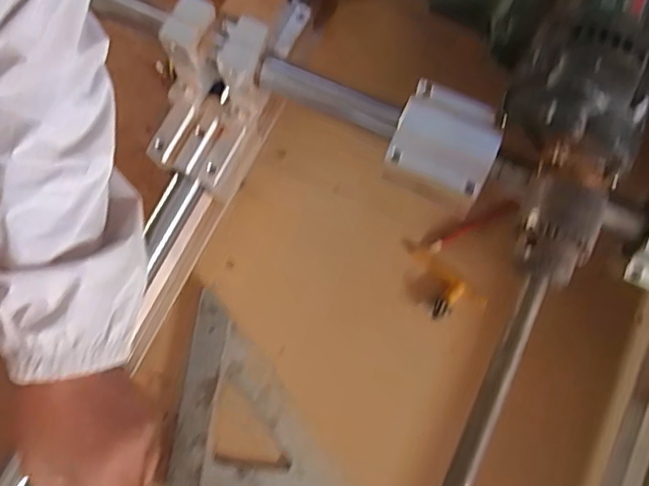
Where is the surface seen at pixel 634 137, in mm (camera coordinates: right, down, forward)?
(198, -68, 352)

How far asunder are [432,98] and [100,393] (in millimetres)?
316

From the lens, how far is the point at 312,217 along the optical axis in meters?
0.563

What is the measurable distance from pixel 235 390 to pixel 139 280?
0.474ft

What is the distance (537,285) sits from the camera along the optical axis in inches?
13.84

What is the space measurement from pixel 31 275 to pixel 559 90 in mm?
352

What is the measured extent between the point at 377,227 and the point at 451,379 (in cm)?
15.8

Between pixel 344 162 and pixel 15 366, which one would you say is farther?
pixel 344 162

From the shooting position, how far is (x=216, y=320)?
521 mm

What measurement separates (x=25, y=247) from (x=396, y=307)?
31.9 centimetres

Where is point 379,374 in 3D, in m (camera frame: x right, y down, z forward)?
(0.052, 0.124, 0.536)

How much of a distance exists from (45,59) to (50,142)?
0.057m

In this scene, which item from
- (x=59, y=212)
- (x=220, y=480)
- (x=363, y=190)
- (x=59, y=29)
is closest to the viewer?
(x=59, y=29)

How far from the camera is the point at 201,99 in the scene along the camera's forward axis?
0.475 metres

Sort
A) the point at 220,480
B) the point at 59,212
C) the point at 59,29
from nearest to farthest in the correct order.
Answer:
the point at 59,29 → the point at 59,212 → the point at 220,480

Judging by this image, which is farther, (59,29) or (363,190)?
(363,190)

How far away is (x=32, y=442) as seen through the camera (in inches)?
15.52

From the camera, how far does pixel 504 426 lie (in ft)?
2.141

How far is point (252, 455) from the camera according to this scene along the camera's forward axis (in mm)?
501

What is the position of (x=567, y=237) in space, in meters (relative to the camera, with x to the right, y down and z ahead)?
(0.148, -0.003, 0.338)

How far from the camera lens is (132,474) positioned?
39.7 cm

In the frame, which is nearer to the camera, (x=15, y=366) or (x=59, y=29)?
(x=59, y=29)

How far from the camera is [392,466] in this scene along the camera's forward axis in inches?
19.88
